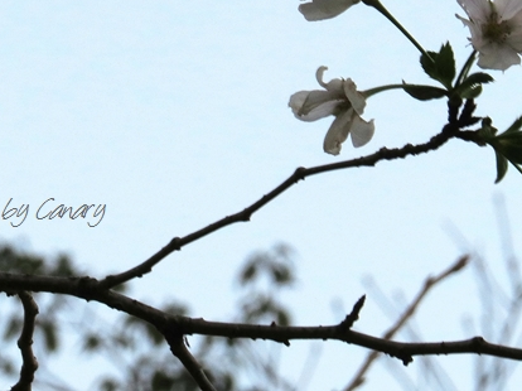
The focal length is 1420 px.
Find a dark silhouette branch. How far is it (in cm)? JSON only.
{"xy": [300, 173], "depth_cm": 38.5}
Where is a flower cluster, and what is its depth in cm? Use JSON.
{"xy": [516, 144], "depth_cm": 39.7}
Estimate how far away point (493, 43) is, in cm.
41.4
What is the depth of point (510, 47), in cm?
41.5
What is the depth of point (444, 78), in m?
0.408
